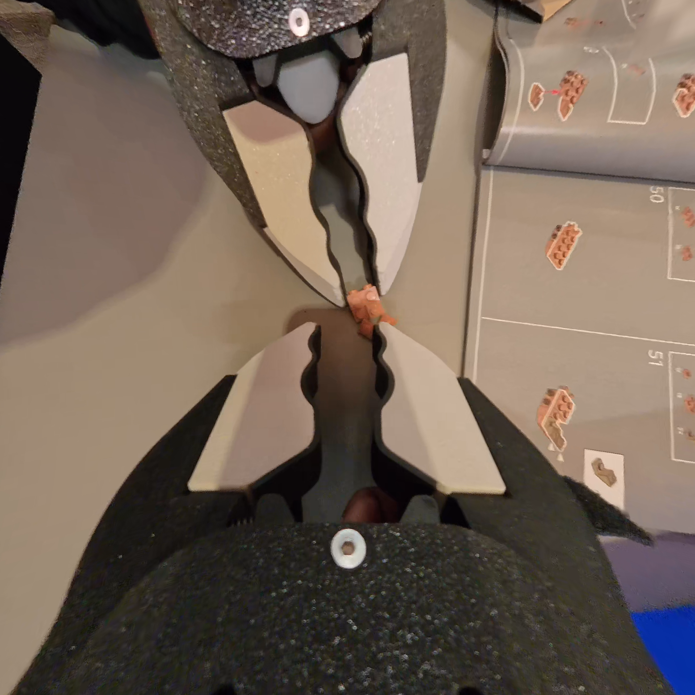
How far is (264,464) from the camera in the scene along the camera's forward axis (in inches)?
2.64

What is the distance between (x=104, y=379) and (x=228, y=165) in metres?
0.137

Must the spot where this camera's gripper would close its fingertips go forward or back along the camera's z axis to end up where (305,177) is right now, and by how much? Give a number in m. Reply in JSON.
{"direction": "back", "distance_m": 0.028}

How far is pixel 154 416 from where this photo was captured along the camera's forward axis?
160mm

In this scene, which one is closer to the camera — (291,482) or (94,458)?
(291,482)

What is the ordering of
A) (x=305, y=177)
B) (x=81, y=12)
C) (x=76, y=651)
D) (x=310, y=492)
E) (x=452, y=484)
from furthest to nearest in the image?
(x=81, y=12)
(x=310, y=492)
(x=305, y=177)
(x=452, y=484)
(x=76, y=651)

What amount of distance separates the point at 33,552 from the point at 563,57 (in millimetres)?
372

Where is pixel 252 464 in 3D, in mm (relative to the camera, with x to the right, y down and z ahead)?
(-22, 27, 67)

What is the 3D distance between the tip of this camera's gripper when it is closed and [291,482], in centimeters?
8.6

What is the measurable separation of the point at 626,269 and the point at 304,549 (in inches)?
8.22

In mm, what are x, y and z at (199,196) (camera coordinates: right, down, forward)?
(-91, -94, 181)

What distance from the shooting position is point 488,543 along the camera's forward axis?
0.051m

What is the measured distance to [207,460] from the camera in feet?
0.221

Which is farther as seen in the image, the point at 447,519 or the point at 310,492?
the point at 310,492

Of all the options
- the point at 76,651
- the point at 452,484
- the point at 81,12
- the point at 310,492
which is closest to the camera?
the point at 76,651

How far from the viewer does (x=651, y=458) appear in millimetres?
145

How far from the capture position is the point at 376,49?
0.321 ft

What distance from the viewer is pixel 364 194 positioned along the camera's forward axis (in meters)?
0.124

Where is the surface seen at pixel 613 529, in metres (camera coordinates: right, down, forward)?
(0.084, 0.057, 0.092)

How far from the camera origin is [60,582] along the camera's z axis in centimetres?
14.7

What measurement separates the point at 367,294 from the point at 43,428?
0.192 m

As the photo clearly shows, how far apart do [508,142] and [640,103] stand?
0.191ft

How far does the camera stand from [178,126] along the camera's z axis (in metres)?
0.190

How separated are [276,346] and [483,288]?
11.9cm

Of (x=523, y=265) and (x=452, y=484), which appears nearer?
(x=452, y=484)

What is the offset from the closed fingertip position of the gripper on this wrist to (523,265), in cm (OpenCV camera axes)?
(9.9, -3.6, 1.9)

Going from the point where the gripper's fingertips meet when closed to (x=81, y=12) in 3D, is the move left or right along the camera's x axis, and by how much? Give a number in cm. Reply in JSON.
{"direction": "left", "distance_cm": 16.6}
